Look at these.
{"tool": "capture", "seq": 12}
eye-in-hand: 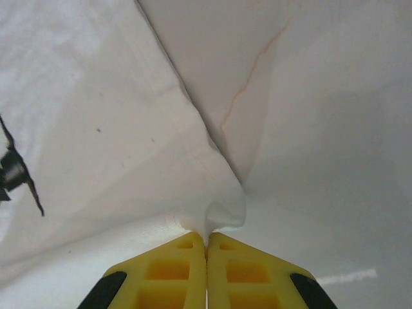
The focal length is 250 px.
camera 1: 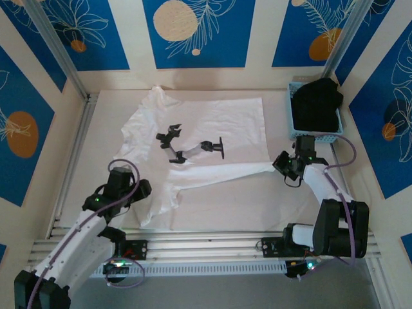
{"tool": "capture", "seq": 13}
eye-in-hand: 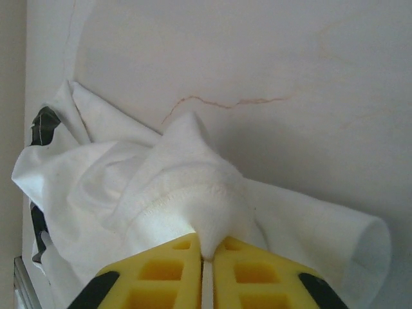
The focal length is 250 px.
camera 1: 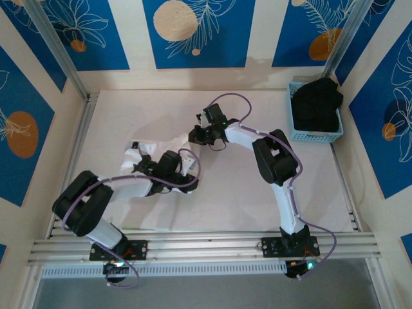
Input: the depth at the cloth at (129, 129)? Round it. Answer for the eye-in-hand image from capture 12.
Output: 18 centimetres
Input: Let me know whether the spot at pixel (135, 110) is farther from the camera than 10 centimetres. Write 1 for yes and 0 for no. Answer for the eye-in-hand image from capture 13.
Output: 1
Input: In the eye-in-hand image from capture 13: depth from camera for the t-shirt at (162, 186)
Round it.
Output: 10 centimetres
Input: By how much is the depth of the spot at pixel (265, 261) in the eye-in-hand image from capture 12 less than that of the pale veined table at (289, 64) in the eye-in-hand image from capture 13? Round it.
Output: 4 centimetres
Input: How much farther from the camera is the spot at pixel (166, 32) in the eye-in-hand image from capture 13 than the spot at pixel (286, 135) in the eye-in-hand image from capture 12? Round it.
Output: 4 centimetres
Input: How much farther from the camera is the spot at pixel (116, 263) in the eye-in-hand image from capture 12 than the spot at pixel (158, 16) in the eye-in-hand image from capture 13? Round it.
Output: 3 centimetres
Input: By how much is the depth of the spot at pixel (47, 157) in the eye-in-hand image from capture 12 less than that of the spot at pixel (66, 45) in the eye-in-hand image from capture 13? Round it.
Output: 6 centimetres
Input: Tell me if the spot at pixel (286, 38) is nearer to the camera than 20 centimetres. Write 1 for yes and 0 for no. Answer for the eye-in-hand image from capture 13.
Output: 1
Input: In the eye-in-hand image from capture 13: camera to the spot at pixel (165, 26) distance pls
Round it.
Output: 17 centimetres
